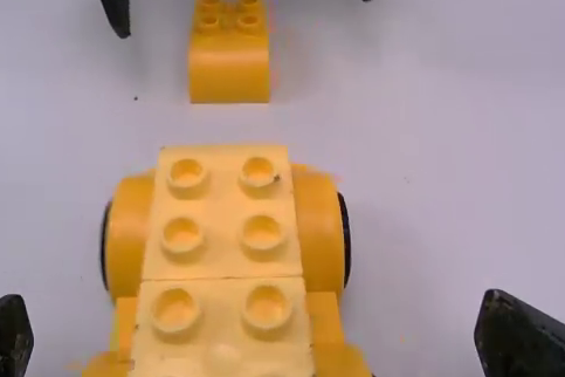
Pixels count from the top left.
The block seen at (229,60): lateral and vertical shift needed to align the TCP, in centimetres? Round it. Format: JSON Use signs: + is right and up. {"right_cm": -1, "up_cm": 3}
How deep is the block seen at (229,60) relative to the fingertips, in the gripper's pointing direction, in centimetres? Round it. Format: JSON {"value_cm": 10}
